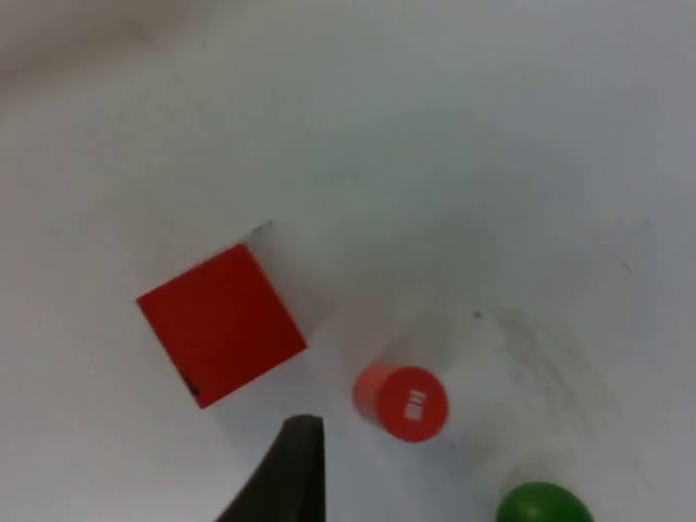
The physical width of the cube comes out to 48 millimeters.
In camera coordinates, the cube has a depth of 257 millimeters.
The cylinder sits 255 millimeters from the camera.
